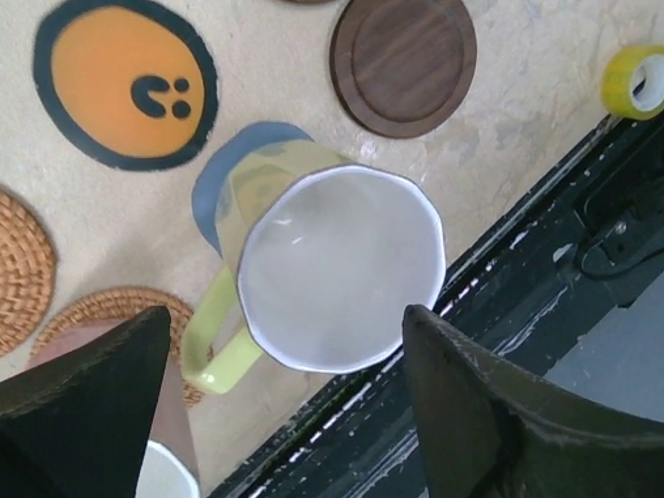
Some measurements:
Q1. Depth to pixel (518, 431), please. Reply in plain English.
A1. Roughly 0.070 metres from the viewpoint.

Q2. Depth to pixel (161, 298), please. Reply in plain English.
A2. Roughly 0.283 metres from the viewpoint.

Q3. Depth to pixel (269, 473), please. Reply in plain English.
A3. Roughly 0.355 metres from the viewpoint.

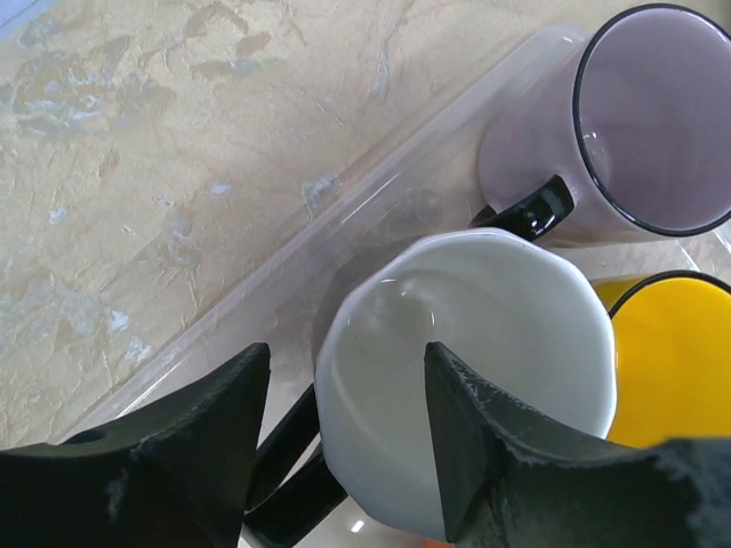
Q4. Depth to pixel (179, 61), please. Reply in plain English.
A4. Roughly 0.210 metres from the viewpoint.

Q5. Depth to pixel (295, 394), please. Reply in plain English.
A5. Roughly 0.217 metres from the viewpoint.

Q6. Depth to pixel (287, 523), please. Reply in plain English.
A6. Roughly 0.123 metres from the viewpoint.

